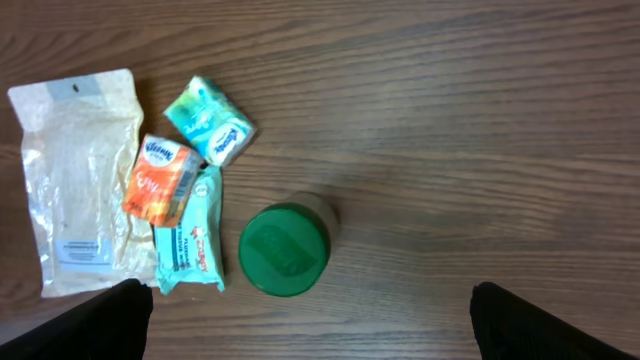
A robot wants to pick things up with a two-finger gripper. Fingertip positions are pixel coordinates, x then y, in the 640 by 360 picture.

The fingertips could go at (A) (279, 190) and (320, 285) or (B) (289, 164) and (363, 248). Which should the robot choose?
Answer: A

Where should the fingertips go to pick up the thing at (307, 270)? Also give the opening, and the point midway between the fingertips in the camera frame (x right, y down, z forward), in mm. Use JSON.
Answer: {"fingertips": [[253, 203], [330, 280]], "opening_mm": 86, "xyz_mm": [-20, 50, 258]}

